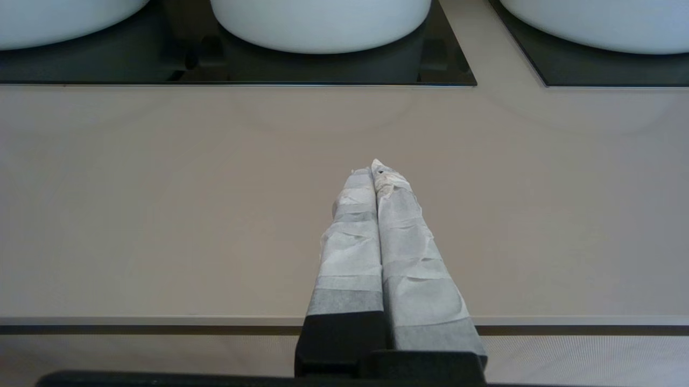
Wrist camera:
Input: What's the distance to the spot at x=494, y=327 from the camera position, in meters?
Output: 0.233
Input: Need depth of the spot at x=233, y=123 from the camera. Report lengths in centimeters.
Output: 35.6
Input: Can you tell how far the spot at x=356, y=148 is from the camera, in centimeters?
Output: 33.5
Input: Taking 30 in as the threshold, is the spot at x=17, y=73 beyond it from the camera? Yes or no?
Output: no
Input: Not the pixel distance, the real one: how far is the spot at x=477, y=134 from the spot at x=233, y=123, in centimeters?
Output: 24.9
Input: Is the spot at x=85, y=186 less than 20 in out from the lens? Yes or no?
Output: yes
